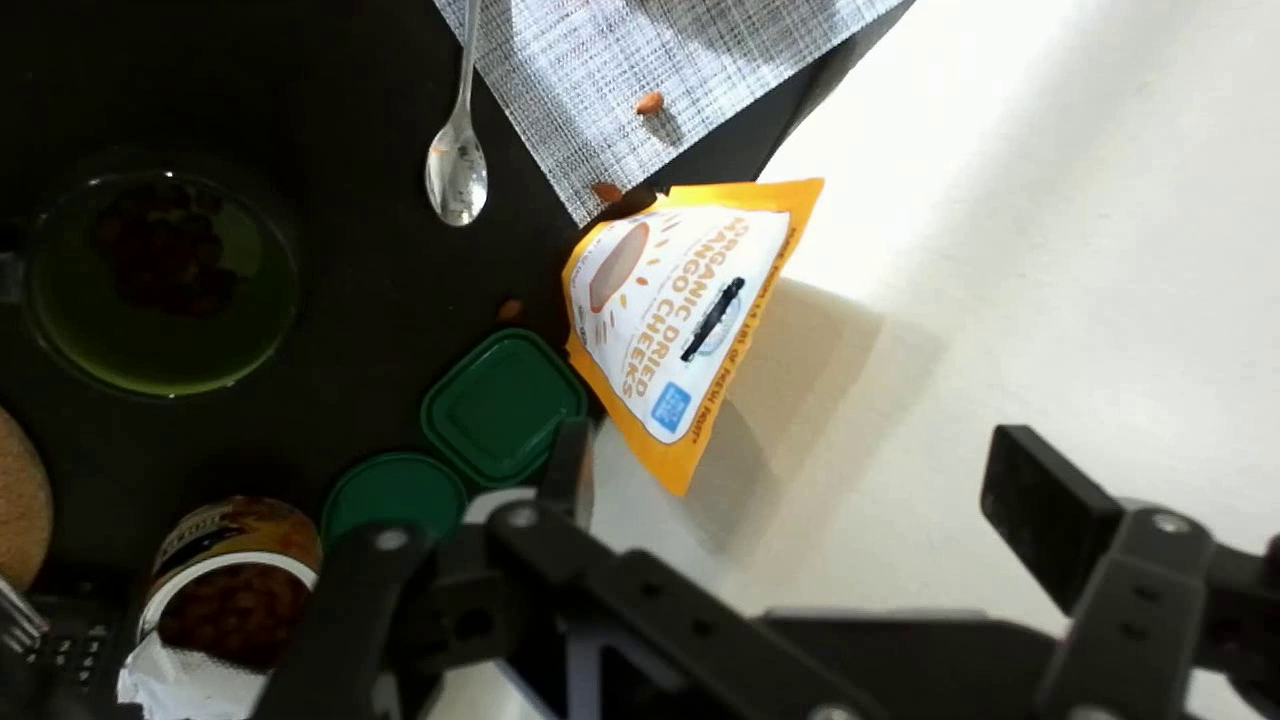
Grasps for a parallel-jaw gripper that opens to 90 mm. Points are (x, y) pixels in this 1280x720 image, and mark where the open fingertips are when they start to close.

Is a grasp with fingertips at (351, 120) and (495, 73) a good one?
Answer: No

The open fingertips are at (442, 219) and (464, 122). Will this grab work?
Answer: No

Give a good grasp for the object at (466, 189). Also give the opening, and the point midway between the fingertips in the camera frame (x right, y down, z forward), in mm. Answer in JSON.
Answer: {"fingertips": [[380, 191], [517, 146]], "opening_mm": 79, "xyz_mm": [-106, -107, 402]}

